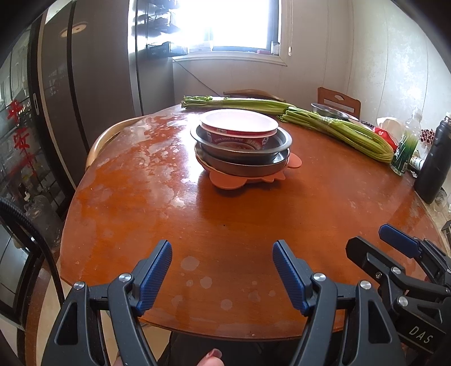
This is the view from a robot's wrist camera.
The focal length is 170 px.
The red-and-white bowl at (240, 126): less than 390 mm from camera? Return a boolean.
True

The round wooden table at (225, 225): less than 400 mm from camera? Return a boolean.
True

The spot at (244, 69): less than 730 mm from camera? Return a boolean.
False

The orange mat-like plate at (225, 180): less than 110 mm from camera? Return a boolean.
False

The spot at (253, 264): less than 80 mm from camera? Return a boolean.
False

